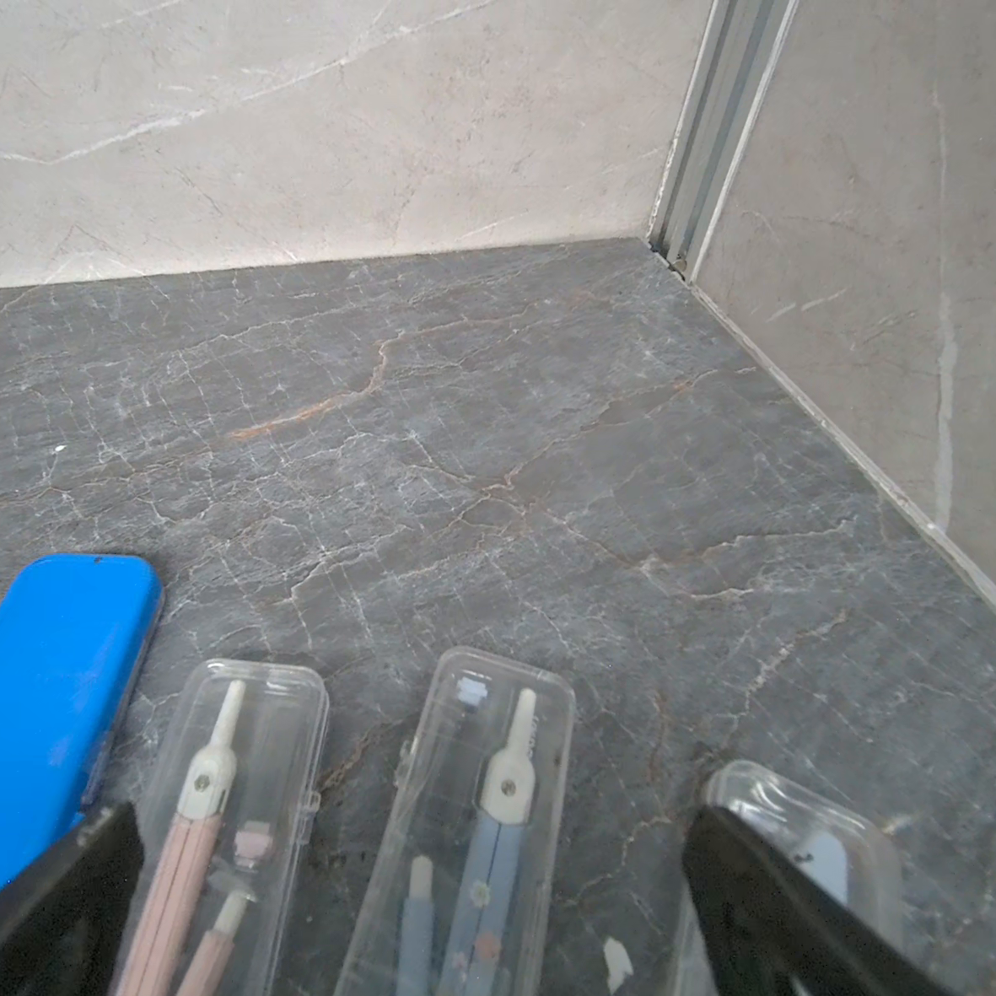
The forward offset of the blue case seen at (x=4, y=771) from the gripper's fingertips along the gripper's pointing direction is 49 mm.
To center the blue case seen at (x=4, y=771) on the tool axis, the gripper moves 121 mm left and 46 mm down.
